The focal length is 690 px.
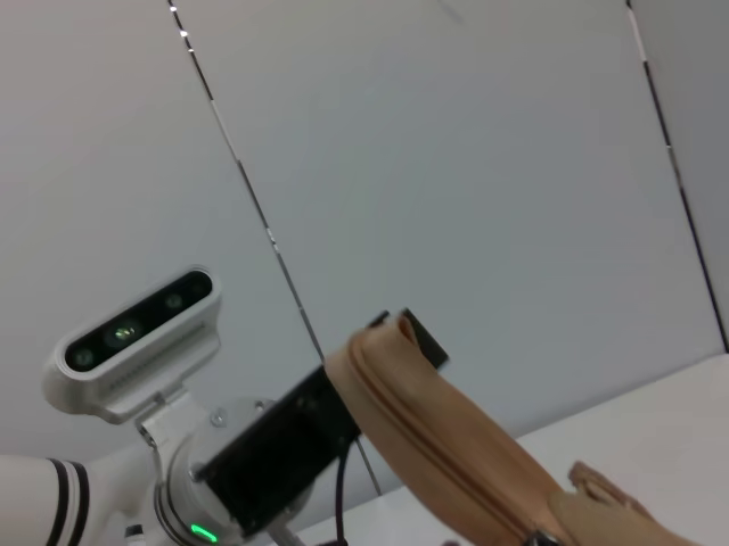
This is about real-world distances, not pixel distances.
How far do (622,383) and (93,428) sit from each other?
0.532 m

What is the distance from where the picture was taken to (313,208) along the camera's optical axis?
658 millimetres

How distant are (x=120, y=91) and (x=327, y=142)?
18.9 cm

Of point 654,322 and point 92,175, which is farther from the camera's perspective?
point 654,322

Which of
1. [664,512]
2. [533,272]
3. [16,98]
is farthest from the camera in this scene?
[533,272]

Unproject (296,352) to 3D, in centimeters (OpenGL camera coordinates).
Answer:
(-7.5, -7.7, -68.4)

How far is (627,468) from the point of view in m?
0.597

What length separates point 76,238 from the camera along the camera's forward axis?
0.641m

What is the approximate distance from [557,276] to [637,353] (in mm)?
119

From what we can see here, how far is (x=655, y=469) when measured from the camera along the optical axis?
58.3 cm

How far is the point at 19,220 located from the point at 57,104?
111 mm

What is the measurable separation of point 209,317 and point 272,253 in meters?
0.317

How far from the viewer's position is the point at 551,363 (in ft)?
2.326

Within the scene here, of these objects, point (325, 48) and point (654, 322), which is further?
point (654, 322)

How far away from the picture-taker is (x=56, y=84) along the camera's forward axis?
615mm

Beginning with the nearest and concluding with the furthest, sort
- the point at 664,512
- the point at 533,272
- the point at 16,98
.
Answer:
1. the point at 664,512
2. the point at 16,98
3. the point at 533,272

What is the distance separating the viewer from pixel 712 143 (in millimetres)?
618

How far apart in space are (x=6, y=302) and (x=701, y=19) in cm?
65.7

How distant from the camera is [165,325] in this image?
1.073 ft

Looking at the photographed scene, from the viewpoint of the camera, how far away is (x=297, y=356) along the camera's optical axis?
685 mm

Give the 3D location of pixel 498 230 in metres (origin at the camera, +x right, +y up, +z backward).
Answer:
(0.124, 0.044, -0.677)

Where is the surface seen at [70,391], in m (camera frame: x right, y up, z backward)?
(-0.131, -0.051, -0.302)
